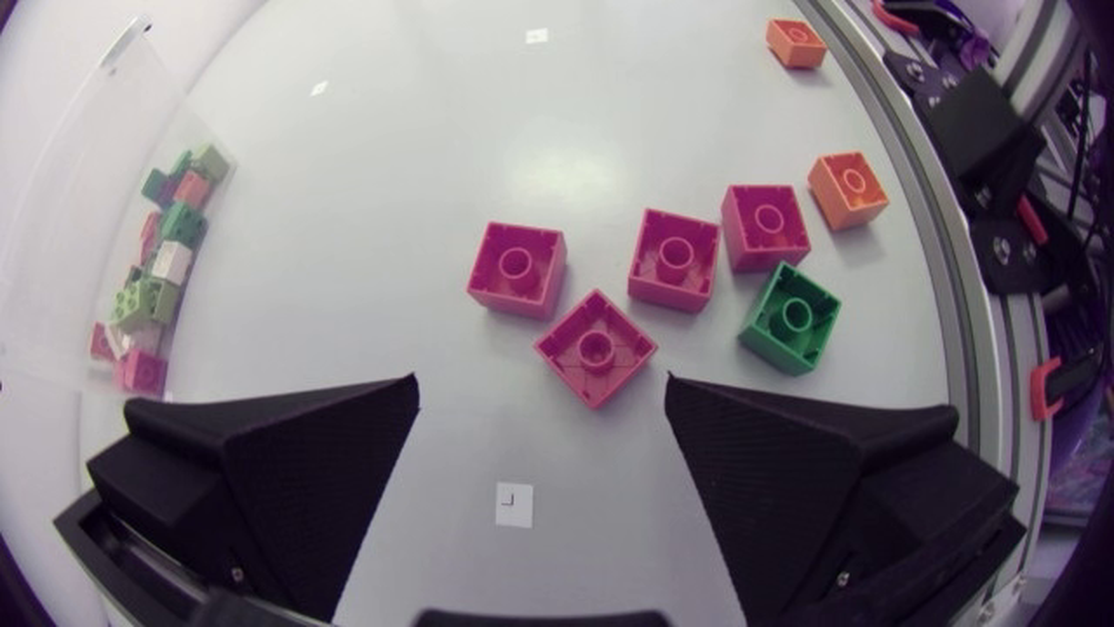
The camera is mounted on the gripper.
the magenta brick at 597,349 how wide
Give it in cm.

3.3 cm

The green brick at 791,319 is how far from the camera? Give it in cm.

13.6 cm

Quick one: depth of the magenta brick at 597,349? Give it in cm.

14.4 cm

